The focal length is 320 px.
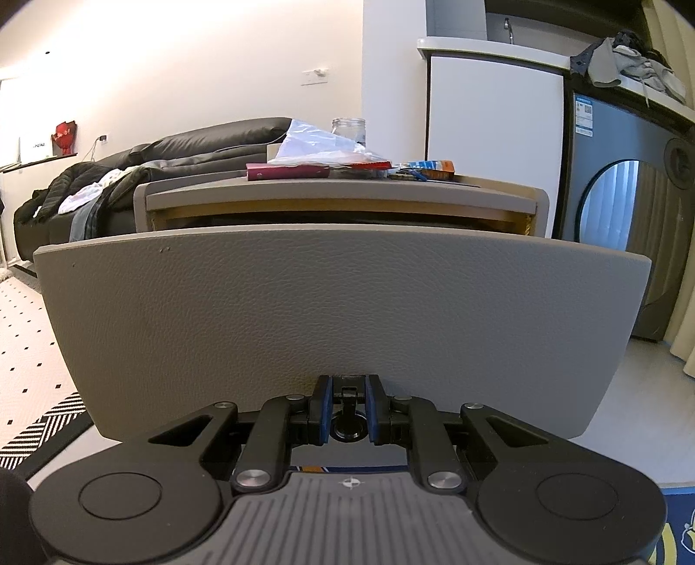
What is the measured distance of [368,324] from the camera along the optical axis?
13.2 cm

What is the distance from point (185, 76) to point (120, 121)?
1015mm

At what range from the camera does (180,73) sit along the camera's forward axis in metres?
1.74

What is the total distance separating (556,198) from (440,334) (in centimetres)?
104.1

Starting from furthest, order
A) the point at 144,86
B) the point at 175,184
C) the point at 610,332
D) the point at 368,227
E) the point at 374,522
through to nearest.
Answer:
the point at 144,86, the point at 175,184, the point at 610,332, the point at 368,227, the point at 374,522

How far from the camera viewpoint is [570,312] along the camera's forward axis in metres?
0.13

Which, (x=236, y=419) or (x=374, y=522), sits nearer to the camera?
(x=374, y=522)

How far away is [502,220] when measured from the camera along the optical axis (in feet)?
1.05

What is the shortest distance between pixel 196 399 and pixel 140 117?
10.039ft

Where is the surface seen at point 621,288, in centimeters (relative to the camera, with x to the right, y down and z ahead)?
(14.6, -1.1, 12.7)

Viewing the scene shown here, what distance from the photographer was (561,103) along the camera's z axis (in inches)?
28.16

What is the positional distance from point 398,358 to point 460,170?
1.01 metres

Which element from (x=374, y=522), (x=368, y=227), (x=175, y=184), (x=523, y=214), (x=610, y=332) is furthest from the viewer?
(x=175, y=184)

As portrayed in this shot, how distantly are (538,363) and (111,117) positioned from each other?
370.0cm

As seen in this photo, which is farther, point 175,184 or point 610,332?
point 175,184

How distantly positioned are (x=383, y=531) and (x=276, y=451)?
0.108 ft

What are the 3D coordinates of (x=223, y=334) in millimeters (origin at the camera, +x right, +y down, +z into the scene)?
(-54, 11, 133)

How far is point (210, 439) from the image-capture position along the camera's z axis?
0.07m

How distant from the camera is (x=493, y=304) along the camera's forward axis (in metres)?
0.13

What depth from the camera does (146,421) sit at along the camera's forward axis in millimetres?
155

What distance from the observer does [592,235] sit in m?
0.81

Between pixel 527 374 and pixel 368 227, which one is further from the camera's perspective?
pixel 527 374

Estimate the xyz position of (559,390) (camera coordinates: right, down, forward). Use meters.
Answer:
(0.122, 0.047, 0.154)
